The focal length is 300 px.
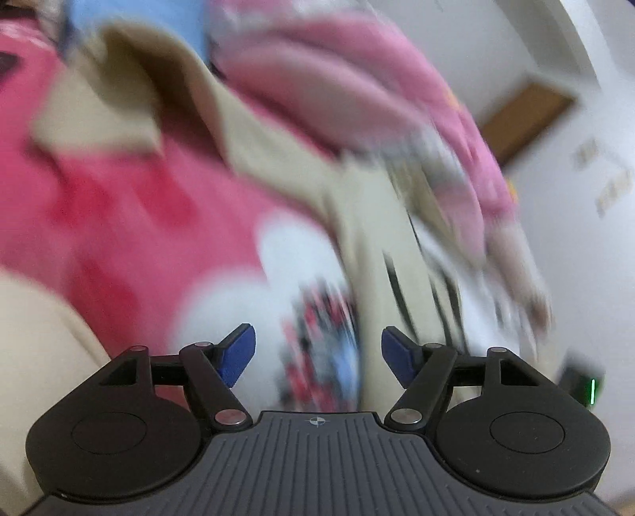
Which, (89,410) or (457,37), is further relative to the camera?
(457,37)

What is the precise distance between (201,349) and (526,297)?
31.80 inches

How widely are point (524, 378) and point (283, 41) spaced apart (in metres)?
0.473

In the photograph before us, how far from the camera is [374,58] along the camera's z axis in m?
0.386

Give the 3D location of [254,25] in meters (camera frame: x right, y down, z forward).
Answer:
(-0.102, -0.353, 0.325)

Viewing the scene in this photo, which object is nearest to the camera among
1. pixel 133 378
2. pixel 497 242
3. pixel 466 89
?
pixel 133 378

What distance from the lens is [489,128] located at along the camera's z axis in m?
2.389

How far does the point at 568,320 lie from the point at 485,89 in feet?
7.140

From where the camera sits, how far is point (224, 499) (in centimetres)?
3.8

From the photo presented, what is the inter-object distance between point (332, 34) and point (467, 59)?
255.5cm

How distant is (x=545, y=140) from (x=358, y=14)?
247.5 cm

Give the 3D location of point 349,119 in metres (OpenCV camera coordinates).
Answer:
(0.043, -0.233, 0.435)

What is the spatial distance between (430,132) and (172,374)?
52.7 centimetres

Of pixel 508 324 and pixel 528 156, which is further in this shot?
pixel 528 156

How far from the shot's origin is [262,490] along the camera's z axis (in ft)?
0.137

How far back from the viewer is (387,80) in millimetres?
413

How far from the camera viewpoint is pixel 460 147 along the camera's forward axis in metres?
0.506

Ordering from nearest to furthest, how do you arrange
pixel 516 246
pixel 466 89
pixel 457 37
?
pixel 516 246, pixel 457 37, pixel 466 89

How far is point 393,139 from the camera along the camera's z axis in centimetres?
46.6

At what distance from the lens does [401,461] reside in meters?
0.048

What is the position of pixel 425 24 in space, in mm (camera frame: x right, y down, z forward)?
(861, -2025, 1780)

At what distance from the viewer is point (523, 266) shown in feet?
2.263
